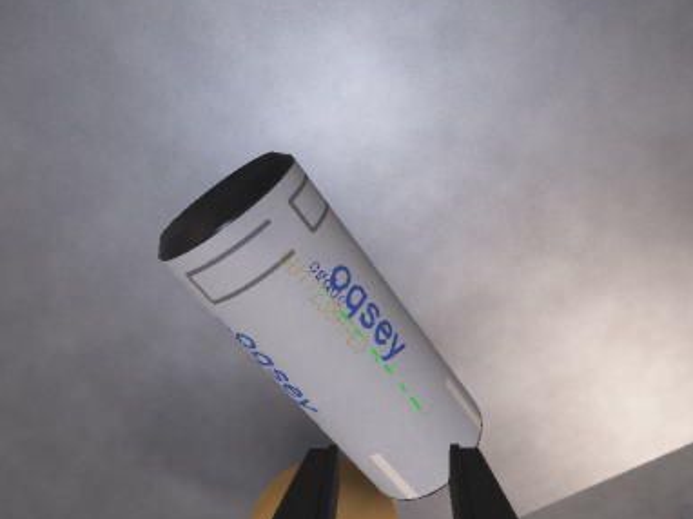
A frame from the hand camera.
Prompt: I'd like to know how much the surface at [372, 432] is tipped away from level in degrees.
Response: about 7°

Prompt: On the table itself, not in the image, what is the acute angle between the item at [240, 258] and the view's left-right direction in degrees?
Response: about 55°

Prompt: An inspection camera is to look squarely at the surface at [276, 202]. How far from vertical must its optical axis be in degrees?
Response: about 46°

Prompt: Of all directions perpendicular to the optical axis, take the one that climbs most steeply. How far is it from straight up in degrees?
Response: about 65°

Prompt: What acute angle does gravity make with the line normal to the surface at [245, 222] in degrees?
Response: about 22°

